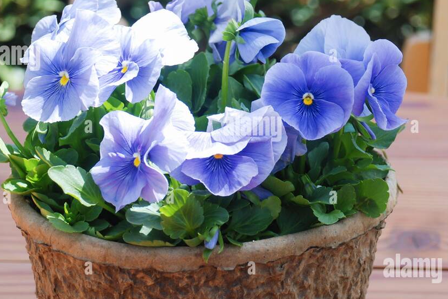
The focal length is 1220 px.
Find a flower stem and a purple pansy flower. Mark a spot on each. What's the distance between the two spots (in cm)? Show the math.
Flower stem: at (225, 73), depth: about 75.3 cm
Purple pansy flower: at (141, 151), depth: about 68.6 cm
Gap across the image: about 6.6 cm
Depth gap = 75.3 - 68.6 = 6.7 cm
Straight-line distance = sqrt(gap across the image^2 + depth gap^2) = sqrt(6.6^2 + 6.7^2) = 9.4 cm
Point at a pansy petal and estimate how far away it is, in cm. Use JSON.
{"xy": [221, 172], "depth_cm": 69.5}
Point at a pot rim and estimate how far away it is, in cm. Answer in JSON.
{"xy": [193, 255], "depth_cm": 69.5}
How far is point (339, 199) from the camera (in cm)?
73.5
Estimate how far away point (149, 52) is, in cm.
72.5
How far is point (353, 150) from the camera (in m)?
0.758
